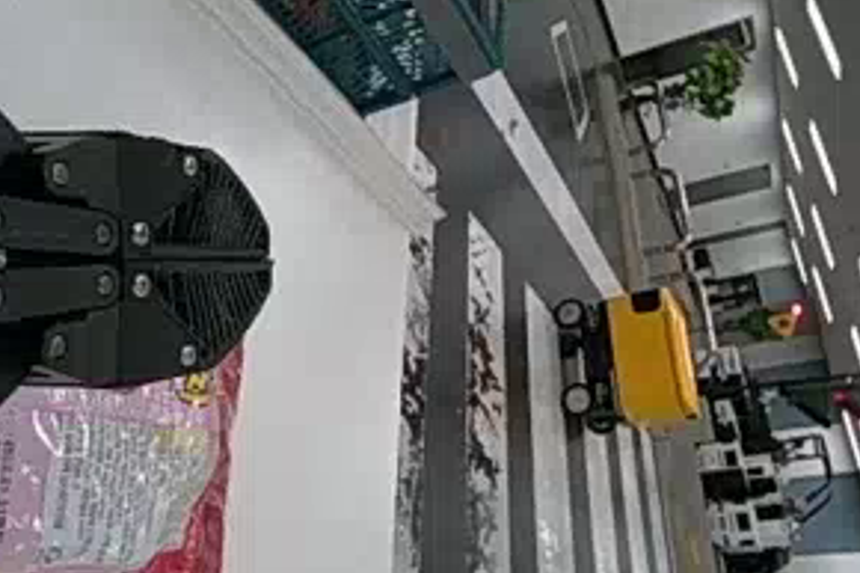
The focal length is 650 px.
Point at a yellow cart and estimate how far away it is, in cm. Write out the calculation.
Location: (627, 334)
Endpoints: (616, 297), (633, 423)
Size in pixels = √((633 − 616)² + (423 − 297)²) = 127 px
True size ≈ 72.2 cm
Distance from the camera = focal length × true size ÷ size in pixels = 650 × 72.2 ÷ 127 = 369.5 cm
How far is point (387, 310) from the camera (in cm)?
61.4
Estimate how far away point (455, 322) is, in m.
2.589
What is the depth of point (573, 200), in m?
5.257
